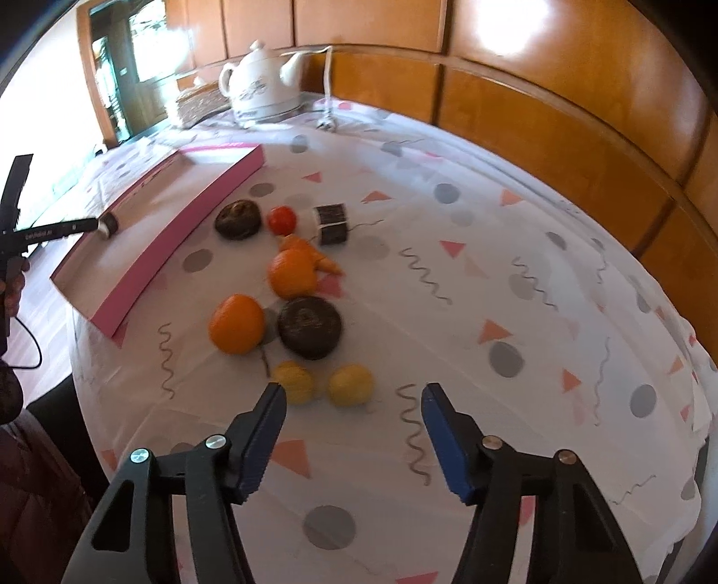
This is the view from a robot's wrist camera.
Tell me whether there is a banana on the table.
No, there is no banana on the table.
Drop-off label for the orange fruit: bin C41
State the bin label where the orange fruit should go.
Bin C41
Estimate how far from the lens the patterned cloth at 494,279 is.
Roughly 22.9 cm
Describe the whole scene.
A table covered with a white cloth patterned with grey dots, triangles and squiggles holds a group of small food-like items, including orange, yellow and dark brown round ones. A shallow box with pink sides and a white teapot-shaped kettle are farther back, near a wooden panelled backrest. Dark gripper fingers reach in from the bottom, and another gripper is visible at the left.
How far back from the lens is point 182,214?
Roughly 22.2 cm
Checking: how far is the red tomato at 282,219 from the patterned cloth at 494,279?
Roughly 20.1 cm
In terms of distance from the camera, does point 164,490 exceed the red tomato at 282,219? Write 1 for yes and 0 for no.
0
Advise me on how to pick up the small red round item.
Grip it gently to avoid squashing it.
